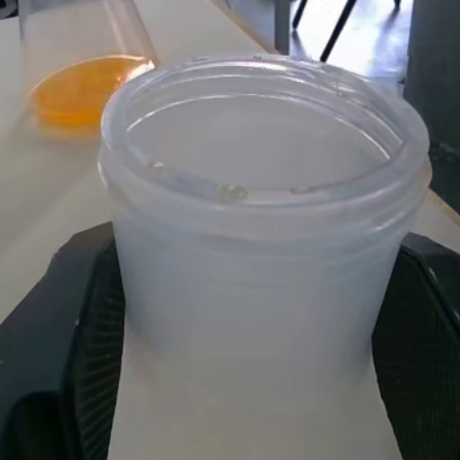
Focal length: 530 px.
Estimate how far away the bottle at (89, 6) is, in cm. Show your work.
Actual span ≈ 6.4 cm
Edges: (20, 14), (132, 2)
Span in the image = √((132 − 20)² + (14 − 2)²) = 113 px
Depth = focal length × actual span / span in the image = 530 × 6.4 / 113 = 30.0 cm
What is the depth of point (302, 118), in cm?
9.5
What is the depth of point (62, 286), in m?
0.071
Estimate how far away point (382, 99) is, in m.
0.089
